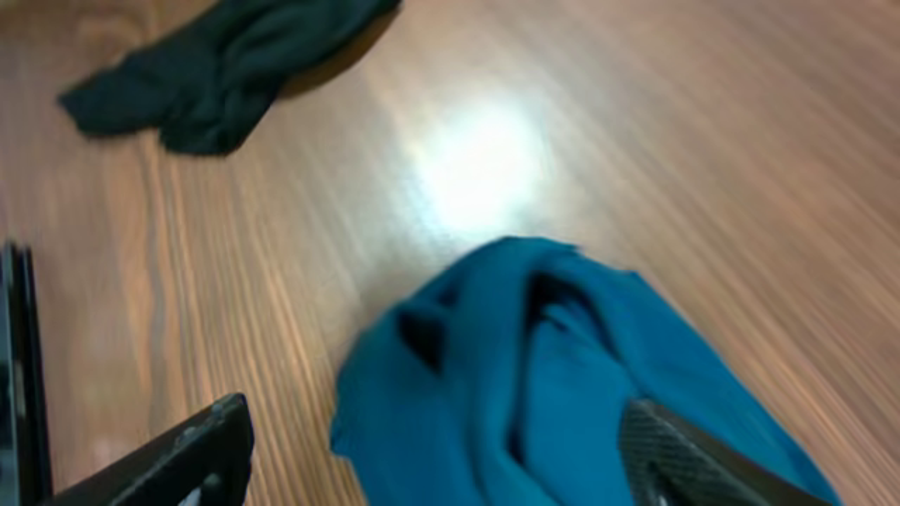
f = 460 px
From the tips of the fingers, how far forward along the approach axis is the cloth at 194,86 (mm)? Use a full sentence.
The remaining forward travel before the fingers are even with the cloth at 194,86 is 379 millimetres.

What is the lateral distance, with direction, from the gripper tips to the cloth at 194,86 (mm)? Use a full sentence.
The lateral offset of the cloth at 194,86 from the gripper fingertips is 239 millimetres left.

Looking through the gripper camera, what's the vertical distance between the gripper's aim line and the cloth at 194,86 (mm)? Use a full sentence.
According to the wrist camera, the cloth at 194,86 sits relative to the claw's center line at 36 millimetres up.

